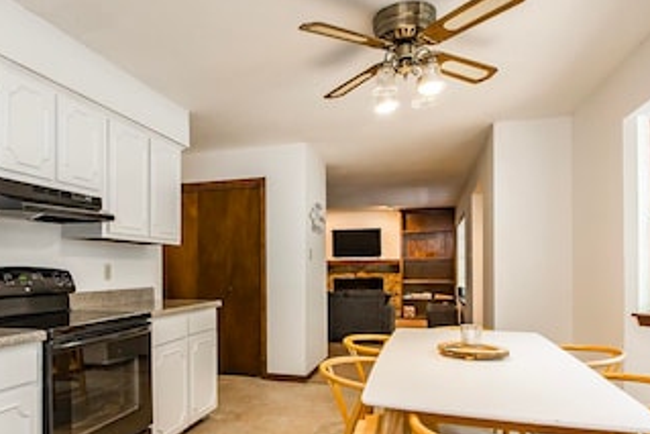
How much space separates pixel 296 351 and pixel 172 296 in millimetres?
1543

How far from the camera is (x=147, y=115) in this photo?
3179 mm

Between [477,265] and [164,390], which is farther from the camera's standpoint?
[477,265]

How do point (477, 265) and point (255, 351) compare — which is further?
point (477, 265)

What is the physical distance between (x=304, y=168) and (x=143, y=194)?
6.57ft

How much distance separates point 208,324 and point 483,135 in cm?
318

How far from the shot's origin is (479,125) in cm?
445

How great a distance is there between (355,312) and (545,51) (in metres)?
4.38

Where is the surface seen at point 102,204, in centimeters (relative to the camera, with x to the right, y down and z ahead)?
(-135, -6, 272)

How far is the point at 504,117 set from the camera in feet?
13.8

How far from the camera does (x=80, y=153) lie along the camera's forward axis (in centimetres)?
257

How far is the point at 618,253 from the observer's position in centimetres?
318

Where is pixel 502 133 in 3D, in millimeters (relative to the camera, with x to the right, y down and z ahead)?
(1487, -676, 4331)

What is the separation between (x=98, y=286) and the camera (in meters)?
2.95

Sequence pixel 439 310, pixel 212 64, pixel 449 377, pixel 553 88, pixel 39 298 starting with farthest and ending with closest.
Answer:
pixel 439 310
pixel 553 88
pixel 212 64
pixel 39 298
pixel 449 377

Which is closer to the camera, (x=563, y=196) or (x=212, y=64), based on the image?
(x=212, y=64)

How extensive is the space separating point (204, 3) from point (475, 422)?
6.88 ft

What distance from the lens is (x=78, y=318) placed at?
224 centimetres

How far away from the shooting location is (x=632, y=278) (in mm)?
3072

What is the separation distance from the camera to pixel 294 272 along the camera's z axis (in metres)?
4.70

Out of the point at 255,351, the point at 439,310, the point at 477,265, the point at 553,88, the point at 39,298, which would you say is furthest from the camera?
the point at 439,310

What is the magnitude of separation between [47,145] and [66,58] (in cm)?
50

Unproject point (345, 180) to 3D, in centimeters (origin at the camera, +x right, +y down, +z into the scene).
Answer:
(24, -48, 702)
